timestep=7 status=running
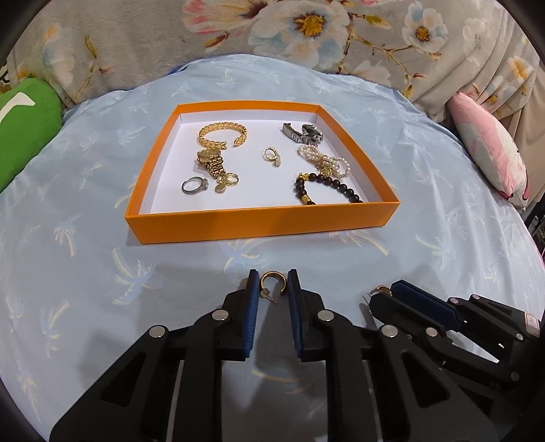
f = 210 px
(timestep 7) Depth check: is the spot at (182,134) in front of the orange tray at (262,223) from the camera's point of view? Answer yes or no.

no

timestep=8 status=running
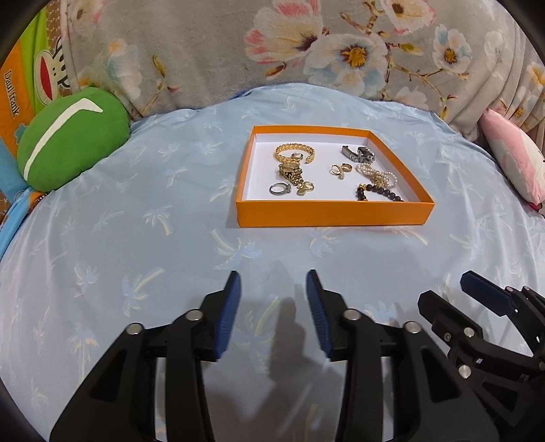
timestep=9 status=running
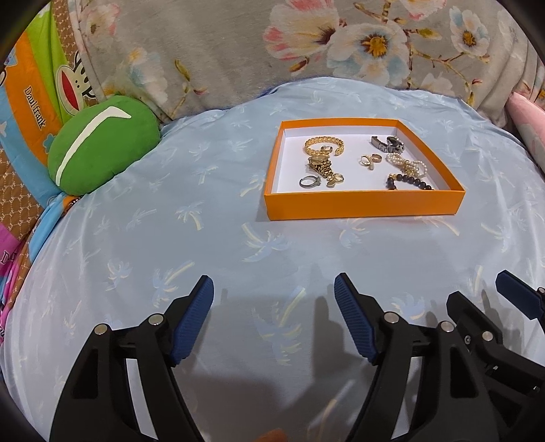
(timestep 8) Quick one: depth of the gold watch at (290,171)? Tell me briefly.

The gold watch at (290,171) sits 9.5 inches from the camera.

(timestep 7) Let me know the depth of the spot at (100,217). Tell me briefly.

In camera coordinates, the spot at (100,217) has a depth of 5.6 inches.

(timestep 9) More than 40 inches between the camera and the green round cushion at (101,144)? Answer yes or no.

no

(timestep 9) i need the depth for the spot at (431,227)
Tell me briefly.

The camera sees the spot at (431,227) at a depth of 6.2 inches.

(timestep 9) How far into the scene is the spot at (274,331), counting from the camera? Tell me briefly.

The distance between the lens and the spot at (274,331) is 4.9 inches.

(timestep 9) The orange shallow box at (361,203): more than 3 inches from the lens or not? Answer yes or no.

yes

